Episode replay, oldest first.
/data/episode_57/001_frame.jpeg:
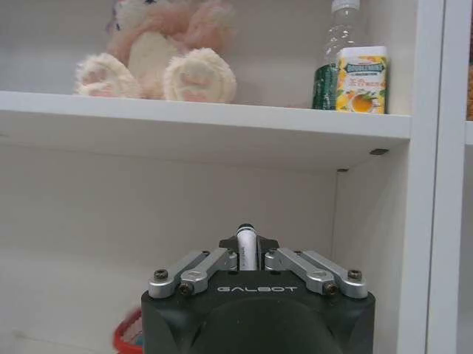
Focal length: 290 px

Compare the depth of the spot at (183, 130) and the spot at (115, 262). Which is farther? The spot at (115, 262).
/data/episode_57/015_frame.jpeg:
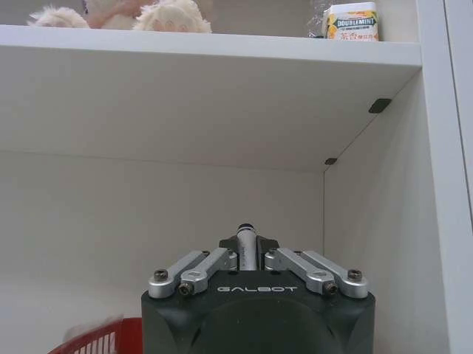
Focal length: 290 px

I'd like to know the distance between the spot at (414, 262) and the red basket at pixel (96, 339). 297mm.
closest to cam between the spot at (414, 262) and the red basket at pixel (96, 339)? The spot at (414, 262).
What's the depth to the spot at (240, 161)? 396mm.
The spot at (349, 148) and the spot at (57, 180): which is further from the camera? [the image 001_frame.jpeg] The spot at (57, 180).
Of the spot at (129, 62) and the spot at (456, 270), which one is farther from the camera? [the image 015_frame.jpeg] The spot at (129, 62).
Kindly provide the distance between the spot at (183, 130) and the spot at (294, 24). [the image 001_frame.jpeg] 338mm.
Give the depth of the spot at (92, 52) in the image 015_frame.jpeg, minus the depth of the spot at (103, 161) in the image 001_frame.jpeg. -301mm.
